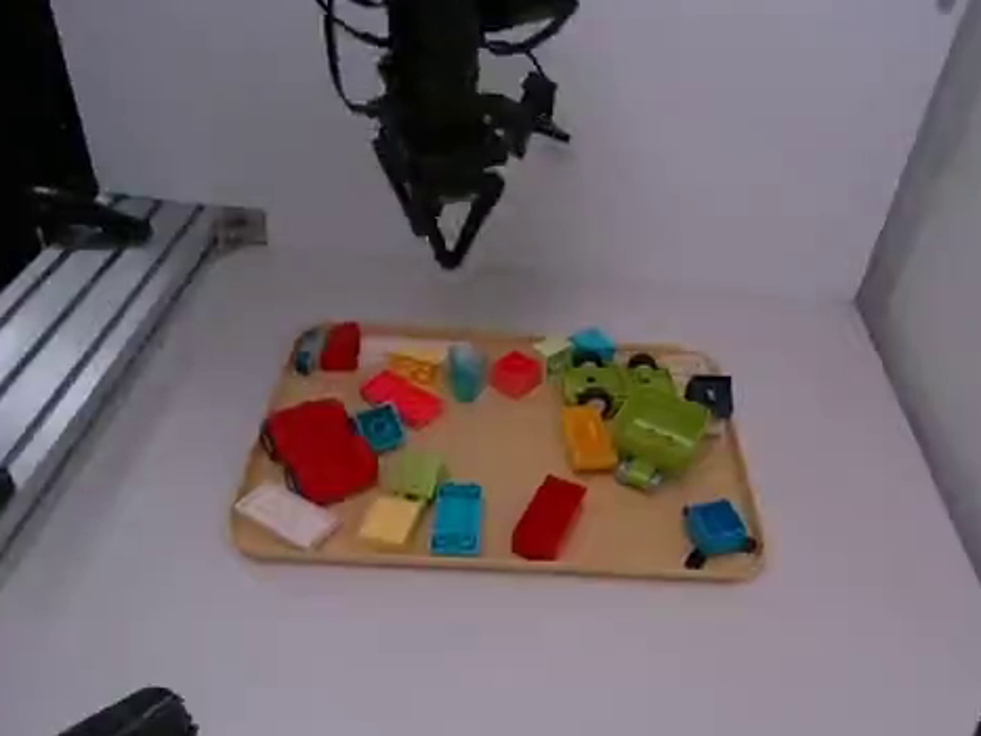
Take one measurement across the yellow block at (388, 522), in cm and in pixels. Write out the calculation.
Actual span: about 3.8 cm
Edges: (378, 548), (399, 499)
Apparent span = sqrt((399 - 378)^2 + (548 - 499)^2) = 53 px
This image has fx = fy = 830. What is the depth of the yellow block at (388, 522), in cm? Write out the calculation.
Depth = focal length * actual span / apparent span = 830 * 3.8 / 53 = 59.5 cm
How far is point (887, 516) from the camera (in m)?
0.656
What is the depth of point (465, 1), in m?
0.499
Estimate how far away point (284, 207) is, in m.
0.818
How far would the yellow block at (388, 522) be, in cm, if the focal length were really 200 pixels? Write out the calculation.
Depth = focal length * actual span / apparent span = 200 * 3.8 / 53 = 14.3 cm
